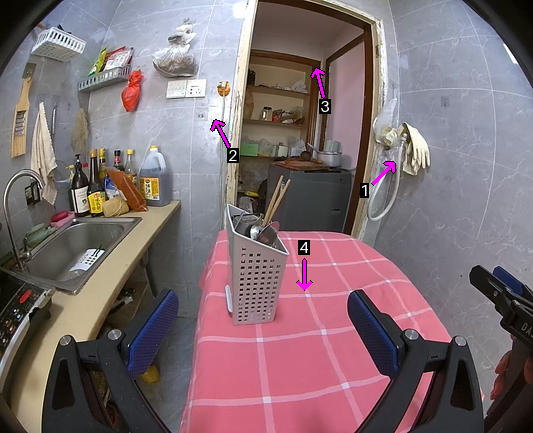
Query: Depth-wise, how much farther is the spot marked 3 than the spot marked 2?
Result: ~0.865 m
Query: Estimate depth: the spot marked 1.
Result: ~0.766 m
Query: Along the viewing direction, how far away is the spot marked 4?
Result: ~0.411 m
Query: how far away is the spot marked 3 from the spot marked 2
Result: ~1.704 m
